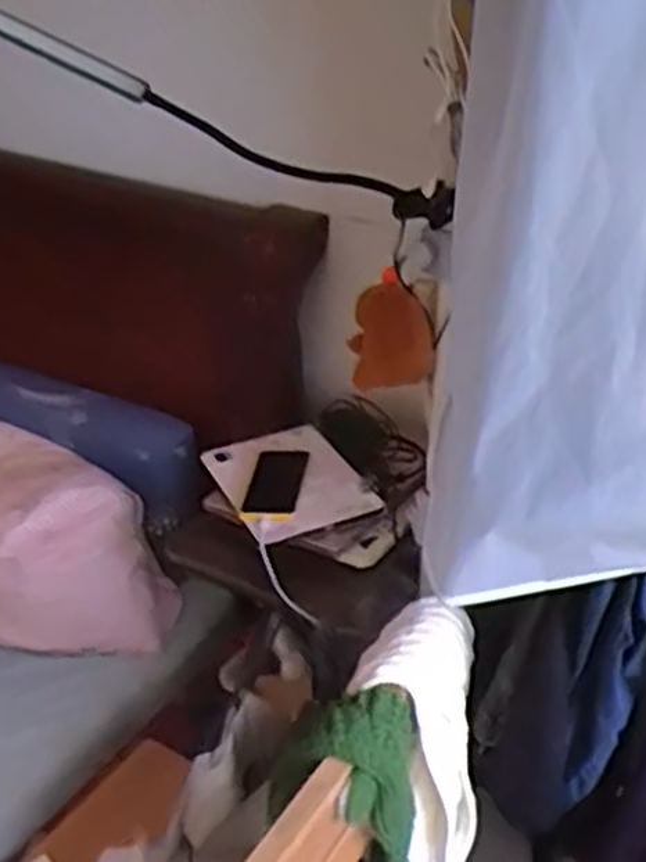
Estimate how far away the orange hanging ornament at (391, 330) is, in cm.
109.2
